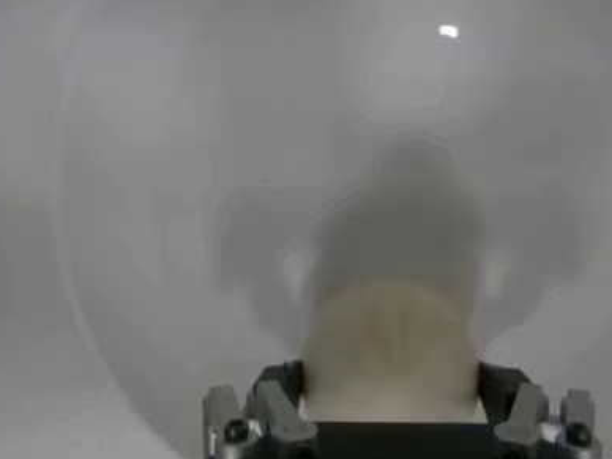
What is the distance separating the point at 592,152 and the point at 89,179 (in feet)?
0.756

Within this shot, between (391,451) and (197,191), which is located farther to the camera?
(197,191)

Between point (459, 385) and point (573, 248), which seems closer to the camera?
point (459, 385)

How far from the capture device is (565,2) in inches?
9.35

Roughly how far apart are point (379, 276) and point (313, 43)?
0.366ft

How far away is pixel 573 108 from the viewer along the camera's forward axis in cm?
23.7

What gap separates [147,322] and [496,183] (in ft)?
0.568

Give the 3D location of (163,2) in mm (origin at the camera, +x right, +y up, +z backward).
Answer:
(-61, 99, -241)

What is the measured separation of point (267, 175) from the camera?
9.66 inches

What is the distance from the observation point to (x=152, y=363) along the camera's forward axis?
0.802 ft

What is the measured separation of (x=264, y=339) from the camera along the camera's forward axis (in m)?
0.242

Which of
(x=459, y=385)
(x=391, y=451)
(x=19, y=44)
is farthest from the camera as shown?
(x=19, y=44)

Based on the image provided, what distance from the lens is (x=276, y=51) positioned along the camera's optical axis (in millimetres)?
246

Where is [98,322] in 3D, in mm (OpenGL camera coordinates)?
(-93, -43, -247)

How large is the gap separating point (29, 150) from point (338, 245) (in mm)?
149

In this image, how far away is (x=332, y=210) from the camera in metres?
0.243

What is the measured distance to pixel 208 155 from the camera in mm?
246

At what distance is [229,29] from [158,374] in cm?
16.0

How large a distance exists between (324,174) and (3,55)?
0.515 feet

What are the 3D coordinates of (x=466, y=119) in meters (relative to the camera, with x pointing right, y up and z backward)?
(0.075, 0.052, -0.240)

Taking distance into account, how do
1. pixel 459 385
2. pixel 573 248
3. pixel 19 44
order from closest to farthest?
pixel 459 385 → pixel 573 248 → pixel 19 44

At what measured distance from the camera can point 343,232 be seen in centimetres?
24.3
